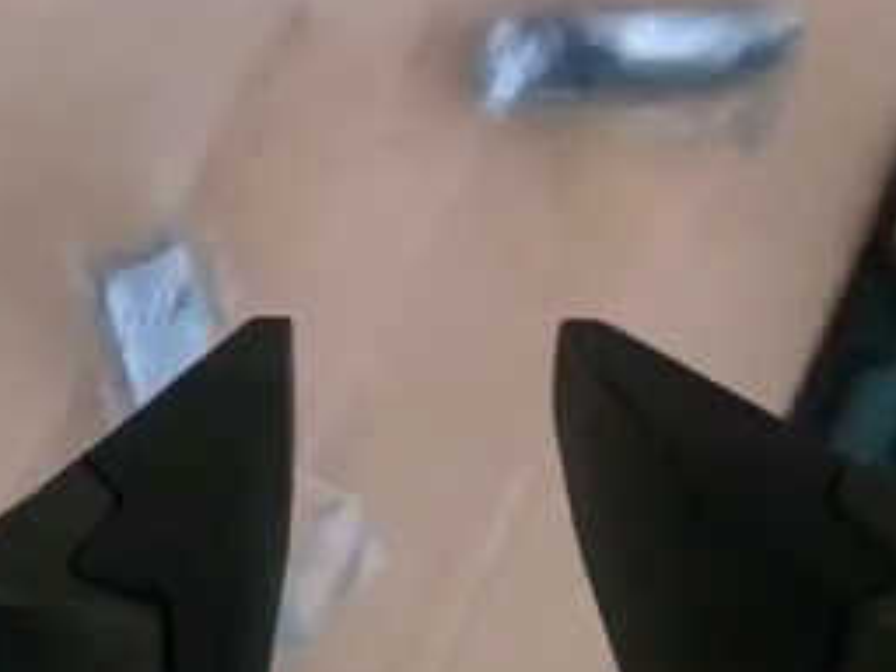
- Can you estimate how wide the silver tube seen at [635, 57] actually is?
- I'd put it at 17 mm.
- How far is the silver tube seen at [635, 57] from me, looking through this camera?
- 214 mm or so.
